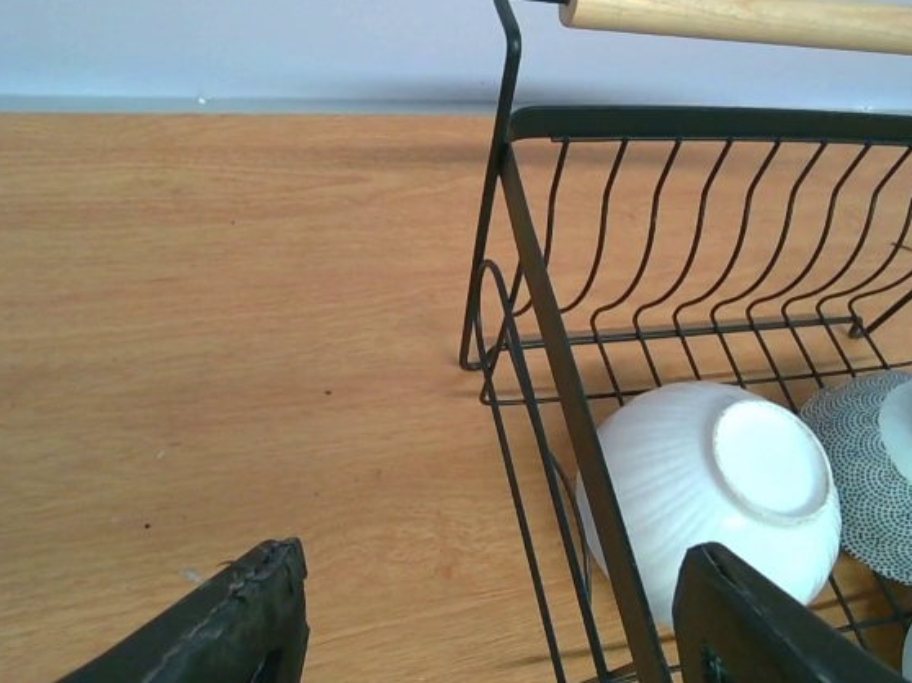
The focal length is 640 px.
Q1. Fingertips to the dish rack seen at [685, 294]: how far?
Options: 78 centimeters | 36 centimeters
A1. 36 centimeters

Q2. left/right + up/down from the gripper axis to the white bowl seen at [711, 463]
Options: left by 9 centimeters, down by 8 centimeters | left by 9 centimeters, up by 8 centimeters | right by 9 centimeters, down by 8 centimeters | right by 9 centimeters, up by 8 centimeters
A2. right by 9 centimeters, down by 8 centimeters

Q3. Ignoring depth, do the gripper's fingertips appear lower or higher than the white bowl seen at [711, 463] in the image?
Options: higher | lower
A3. lower

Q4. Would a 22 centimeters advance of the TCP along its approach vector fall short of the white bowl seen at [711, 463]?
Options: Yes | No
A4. No

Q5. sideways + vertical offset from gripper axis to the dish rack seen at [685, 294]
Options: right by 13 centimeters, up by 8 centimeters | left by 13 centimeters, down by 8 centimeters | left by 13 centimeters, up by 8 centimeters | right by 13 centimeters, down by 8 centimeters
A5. right by 13 centimeters, down by 8 centimeters

